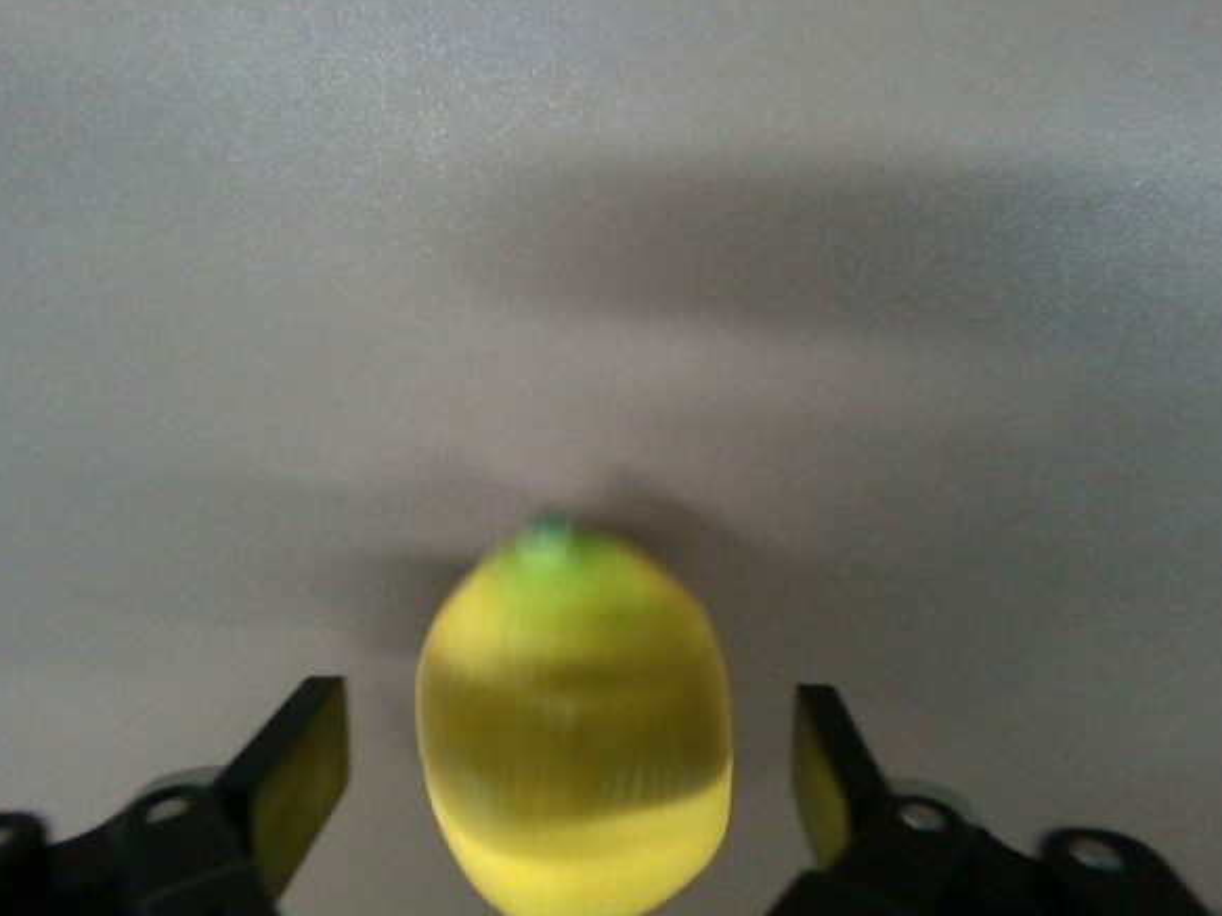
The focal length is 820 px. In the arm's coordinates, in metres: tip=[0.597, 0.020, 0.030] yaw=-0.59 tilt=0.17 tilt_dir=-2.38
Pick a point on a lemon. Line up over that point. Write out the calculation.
Lemon: at (575, 715)
Spot straight below the gripper: (571, 729)
Error right in the picture ≈ 0.004 m
Error up in the picture ≈ 0.023 m
Picture right, in the arm's axes = (cos(yaw), sin(yaw)) = (cos(-0.59), sin(-0.59)) = (0.831, -0.556)
Picture up, in the arm's axes = (-sin(yaw), cos(yaw)) = (0.556, 0.831)
Move = error right × picture right + error up × picture up = 0.004 × (0.831, -0.556) + 0.023 × (0.556, 0.831) = (0.016, 0.017) m
Target = tip + move = (0.597, 0.020) + (0.016, 0.017) = (0.613, 0.037) m
Length of the move = √(0.016² + 0.017²) = 0.023 m
Lined up to begin with (within 0.02 m)? 0.023 ≥ 0.02, so no
